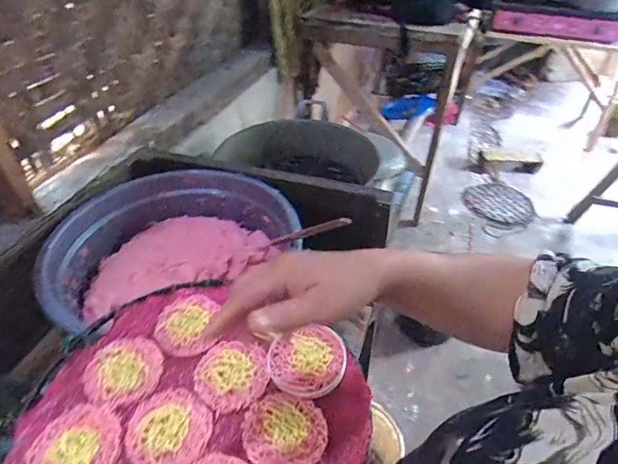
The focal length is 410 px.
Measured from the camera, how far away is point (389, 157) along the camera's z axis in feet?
5.873

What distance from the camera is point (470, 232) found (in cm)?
205.6

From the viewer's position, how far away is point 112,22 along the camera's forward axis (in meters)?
1.010

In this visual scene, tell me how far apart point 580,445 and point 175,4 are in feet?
4.542

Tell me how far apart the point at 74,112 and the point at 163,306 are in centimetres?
70.8

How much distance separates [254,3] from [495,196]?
165.7cm

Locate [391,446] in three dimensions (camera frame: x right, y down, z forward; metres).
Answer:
(0.237, 0.613, 1.167)

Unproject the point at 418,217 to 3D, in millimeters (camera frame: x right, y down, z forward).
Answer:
(566, -73, 2112)

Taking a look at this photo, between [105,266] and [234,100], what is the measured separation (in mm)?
884

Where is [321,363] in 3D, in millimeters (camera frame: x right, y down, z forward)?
(14, 144, 447)

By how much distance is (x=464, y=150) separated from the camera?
107.94 inches

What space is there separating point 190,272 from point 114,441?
38.1cm

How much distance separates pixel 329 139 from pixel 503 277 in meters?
0.982

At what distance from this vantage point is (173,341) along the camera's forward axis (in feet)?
1.558

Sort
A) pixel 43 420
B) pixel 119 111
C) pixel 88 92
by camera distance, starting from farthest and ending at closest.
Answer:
pixel 119 111, pixel 88 92, pixel 43 420

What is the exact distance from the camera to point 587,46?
2.279m

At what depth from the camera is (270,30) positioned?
163.7cm

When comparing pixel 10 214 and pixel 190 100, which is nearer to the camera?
pixel 10 214

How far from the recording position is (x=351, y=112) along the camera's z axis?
1967mm

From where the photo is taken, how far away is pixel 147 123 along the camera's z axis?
1220 mm

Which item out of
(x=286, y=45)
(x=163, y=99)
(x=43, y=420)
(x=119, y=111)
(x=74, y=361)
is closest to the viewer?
(x=43, y=420)

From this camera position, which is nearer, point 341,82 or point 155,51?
point 155,51

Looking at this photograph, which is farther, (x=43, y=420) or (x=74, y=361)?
(x=74, y=361)
